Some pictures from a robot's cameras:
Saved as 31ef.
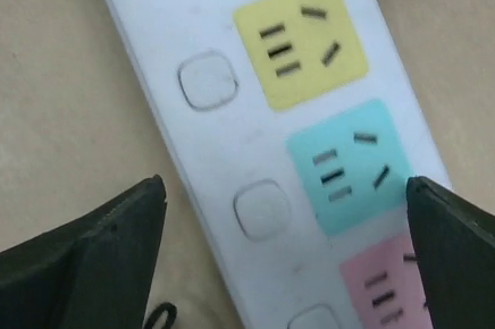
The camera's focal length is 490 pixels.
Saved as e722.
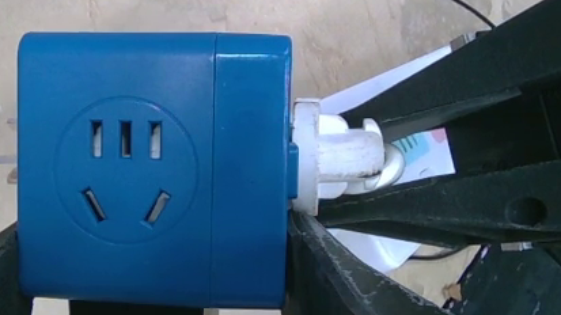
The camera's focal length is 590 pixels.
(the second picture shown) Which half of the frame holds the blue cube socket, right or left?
Left.
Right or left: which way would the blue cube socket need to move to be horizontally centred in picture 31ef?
Left.
